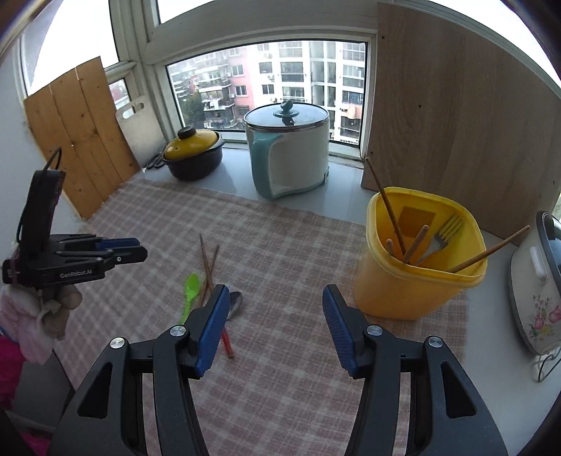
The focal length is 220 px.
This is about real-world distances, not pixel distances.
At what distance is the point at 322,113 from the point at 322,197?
0.173m

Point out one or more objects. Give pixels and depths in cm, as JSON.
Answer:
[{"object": "yellow utensil holder", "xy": [419, 277], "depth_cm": 15.0}, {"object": "fork", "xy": [444, 237], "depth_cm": 21.7}, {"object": "red stick", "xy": [227, 342], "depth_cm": 25.3}]

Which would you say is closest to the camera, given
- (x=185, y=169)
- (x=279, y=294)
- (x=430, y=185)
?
(x=279, y=294)

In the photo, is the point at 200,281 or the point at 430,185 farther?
the point at 430,185

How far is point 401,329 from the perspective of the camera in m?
0.242

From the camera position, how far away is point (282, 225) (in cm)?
38.6

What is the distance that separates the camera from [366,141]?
1.520ft

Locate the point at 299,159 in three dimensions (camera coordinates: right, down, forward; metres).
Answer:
(0.041, -0.133, 0.373)

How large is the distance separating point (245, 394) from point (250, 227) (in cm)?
27.5

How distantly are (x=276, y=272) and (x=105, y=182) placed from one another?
23.85 inches

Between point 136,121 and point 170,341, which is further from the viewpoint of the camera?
point 136,121

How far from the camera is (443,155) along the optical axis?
12.09 inches

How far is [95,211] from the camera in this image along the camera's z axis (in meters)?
0.491

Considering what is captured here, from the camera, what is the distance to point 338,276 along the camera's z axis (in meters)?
0.310

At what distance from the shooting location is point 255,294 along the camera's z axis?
303mm

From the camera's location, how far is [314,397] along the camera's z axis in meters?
0.201

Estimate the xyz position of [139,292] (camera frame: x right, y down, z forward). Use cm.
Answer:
(-24.1, 10.3, 31.4)

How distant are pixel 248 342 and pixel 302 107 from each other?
44.3 centimetres
